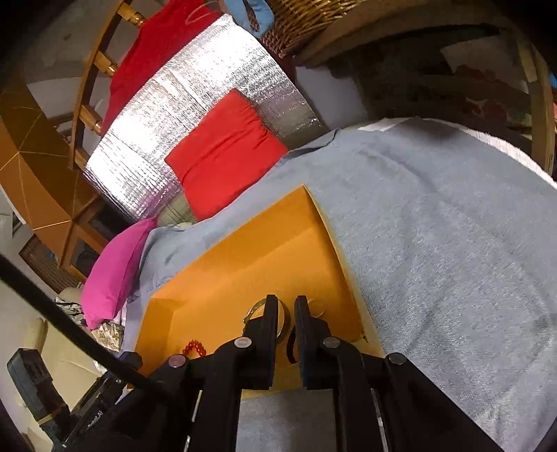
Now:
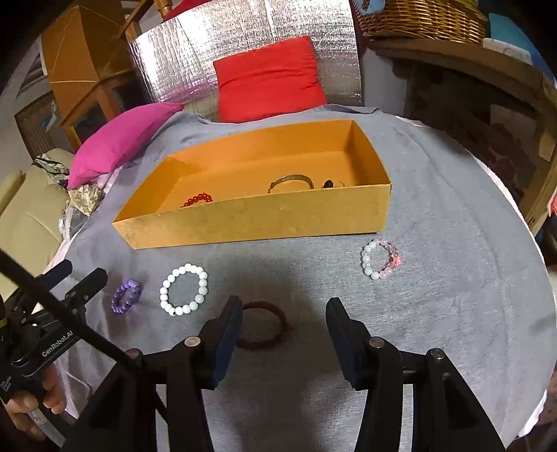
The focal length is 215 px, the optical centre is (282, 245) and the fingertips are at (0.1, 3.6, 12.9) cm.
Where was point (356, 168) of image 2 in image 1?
[329, 250]
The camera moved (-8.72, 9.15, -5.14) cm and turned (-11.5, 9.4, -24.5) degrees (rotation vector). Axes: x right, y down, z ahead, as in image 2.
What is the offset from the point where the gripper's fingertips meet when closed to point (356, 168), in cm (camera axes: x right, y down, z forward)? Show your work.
Same point in image 1: (329, 250)
Lens distortion: too large to triangulate
Estimated depth ≈ 29.0 cm
Right of the camera ≈ 11.0 cm
Down from the camera ≈ -11.4 cm
From the fingertips = (right, down, depth) - fingertips = (11.0, -11.4, 29.0) - (0.1, 3.6, 12.9) = (10.9, -15.0, 16.1) cm
Between the fingers? no
